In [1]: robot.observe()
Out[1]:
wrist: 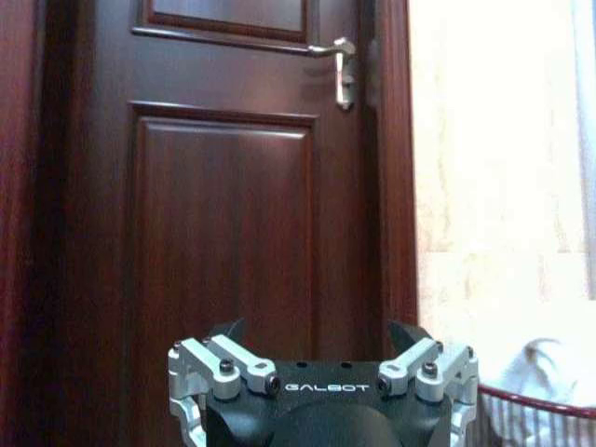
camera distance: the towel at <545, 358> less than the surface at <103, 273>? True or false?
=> True
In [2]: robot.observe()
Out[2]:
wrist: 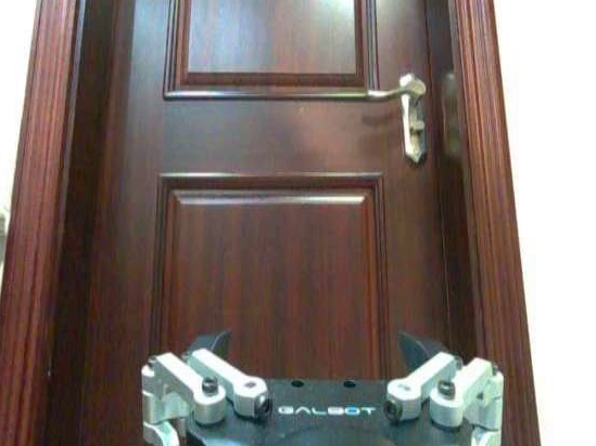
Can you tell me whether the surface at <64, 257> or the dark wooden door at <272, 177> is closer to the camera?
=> The surface at <64, 257>
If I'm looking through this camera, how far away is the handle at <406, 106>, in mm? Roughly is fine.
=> 743 millimetres
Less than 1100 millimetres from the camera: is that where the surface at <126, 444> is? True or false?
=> True
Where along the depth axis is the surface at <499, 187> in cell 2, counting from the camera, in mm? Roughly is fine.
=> 606 millimetres
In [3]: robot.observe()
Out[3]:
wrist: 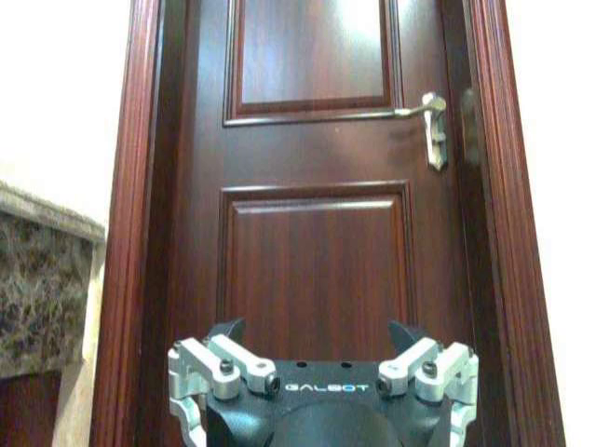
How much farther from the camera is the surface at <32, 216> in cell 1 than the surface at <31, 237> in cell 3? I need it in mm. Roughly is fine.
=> 86 millimetres
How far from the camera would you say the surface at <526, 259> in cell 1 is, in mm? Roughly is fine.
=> 757 millimetres
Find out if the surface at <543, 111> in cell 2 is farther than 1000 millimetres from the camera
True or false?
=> False
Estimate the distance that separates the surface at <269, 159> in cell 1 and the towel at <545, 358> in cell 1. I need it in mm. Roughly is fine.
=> 640 millimetres
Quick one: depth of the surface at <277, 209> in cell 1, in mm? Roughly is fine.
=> 754 millimetres
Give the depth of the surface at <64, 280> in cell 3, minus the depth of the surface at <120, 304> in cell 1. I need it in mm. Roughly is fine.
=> -129 millimetres
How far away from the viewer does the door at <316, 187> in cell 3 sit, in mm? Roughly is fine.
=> 736 millimetres
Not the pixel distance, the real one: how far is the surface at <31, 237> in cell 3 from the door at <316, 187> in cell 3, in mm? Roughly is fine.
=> 540 millimetres
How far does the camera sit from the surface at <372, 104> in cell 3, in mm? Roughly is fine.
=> 764 millimetres
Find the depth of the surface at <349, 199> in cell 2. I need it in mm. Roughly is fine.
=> 723 millimetres
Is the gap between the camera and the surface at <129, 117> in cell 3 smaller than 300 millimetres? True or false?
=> False
